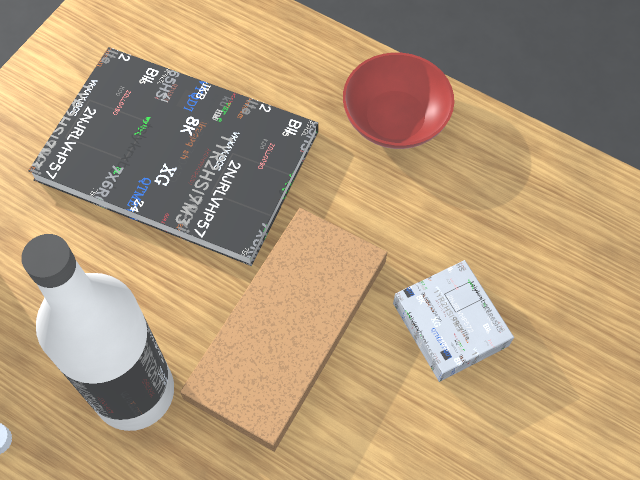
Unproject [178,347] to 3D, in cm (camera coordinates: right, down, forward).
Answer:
(-13.4, 10.2, 84.9)

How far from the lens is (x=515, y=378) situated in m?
0.838

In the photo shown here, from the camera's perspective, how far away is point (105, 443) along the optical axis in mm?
809

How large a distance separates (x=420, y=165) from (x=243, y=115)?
7.60 inches

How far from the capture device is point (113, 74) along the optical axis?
96.0cm

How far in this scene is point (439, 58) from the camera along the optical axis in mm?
1886

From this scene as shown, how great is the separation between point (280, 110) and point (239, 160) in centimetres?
7.3

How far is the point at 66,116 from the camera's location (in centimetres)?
93.7

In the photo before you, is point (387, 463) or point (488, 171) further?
point (488, 171)

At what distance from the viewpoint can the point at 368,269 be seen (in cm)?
85.5

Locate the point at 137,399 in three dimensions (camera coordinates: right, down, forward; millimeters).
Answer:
(-152, 133, 743)

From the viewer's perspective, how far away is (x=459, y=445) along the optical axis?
81.0 cm

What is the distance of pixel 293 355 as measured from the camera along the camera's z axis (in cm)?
81.8

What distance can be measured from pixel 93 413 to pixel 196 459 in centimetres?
10.6

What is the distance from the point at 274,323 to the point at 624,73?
131.5 cm

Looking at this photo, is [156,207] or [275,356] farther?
[156,207]
